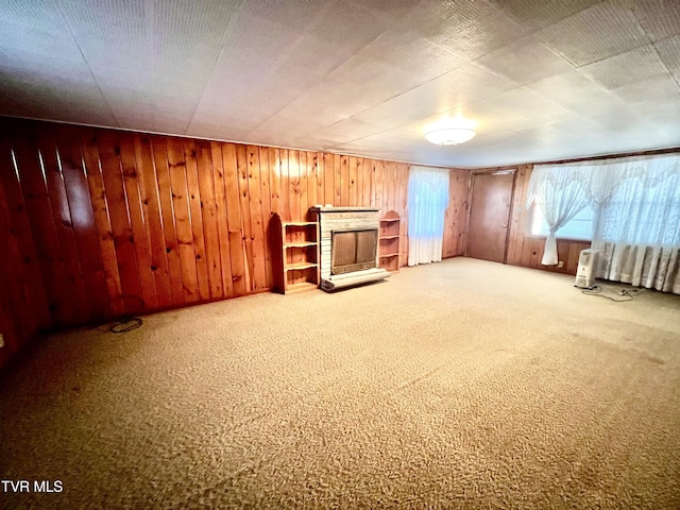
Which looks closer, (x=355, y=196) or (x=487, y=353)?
(x=487, y=353)

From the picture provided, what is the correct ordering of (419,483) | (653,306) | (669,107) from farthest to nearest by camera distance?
(653,306) → (669,107) → (419,483)

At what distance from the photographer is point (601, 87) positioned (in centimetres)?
175

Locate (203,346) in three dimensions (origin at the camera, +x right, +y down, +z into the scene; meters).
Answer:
(-1.27, 0.85, 2.43)

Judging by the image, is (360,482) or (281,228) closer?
(360,482)

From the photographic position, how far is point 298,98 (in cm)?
195

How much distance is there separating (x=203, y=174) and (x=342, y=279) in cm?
234

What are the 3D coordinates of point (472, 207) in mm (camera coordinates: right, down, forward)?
(3235, -1156, 6414)

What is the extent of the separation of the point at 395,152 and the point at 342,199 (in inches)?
44.5

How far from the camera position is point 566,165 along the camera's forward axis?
470 cm

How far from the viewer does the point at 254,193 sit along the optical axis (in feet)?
12.0

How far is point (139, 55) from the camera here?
4.45ft

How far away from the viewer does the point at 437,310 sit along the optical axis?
127 inches

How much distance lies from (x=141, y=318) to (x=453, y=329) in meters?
3.48

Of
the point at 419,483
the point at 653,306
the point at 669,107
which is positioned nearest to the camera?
the point at 419,483

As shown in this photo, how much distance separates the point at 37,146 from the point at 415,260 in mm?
5642

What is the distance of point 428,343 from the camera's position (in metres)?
2.47

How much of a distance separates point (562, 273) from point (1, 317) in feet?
24.6

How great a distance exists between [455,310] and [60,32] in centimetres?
375

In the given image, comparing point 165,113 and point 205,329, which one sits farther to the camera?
point 205,329

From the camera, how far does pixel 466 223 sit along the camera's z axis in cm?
655

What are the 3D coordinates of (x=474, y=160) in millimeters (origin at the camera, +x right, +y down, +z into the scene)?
(2533, -1772, 4941)

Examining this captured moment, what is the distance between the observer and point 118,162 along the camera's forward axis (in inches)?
110
